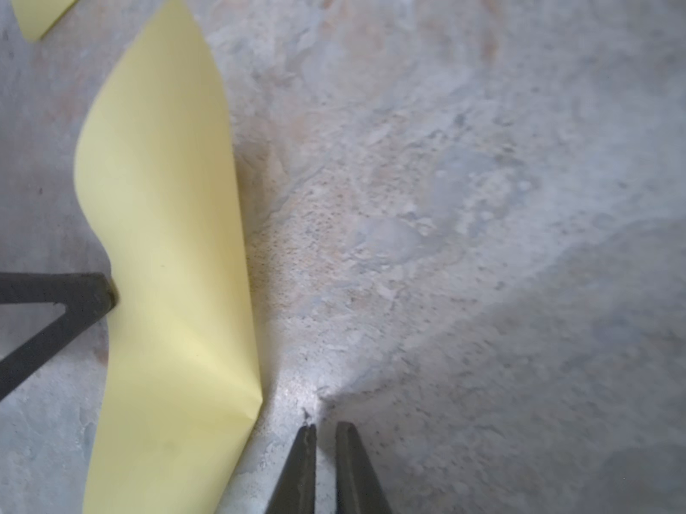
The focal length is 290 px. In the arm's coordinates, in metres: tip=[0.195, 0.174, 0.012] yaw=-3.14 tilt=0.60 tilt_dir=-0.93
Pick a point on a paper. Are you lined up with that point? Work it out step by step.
Paper: pixel (156, 189)
Spot straight below the gripper: (333, 430)
Offset right in the picture ≈ -0.044 m
Offset up in the picture ≈ 0.073 m
Picture right, in the arm's axes = (cos(yaw), sin(yaw)) = (cos(-3.14), sin(-3.14)) = (-1.000, -0.002)
Picture up, in the arm's axes = (-sin(yaw), cos(yaw)) = (0.002, -1.000)
Move = offset right × picture right + offset up × picture up = -0.044 × (-1.000, -0.002) + 0.073 × (0.002, -1.000) = (0.044, -0.073) m
Target = tip + move = (0.195, 0.174) + (0.044, -0.073) = (0.239, 0.101) m
Distance to move = √(0.044² + (-0.073)²) = 0.085 m
Lined up (within 0.02 m)? 0.085 ≥ 0.02, so no
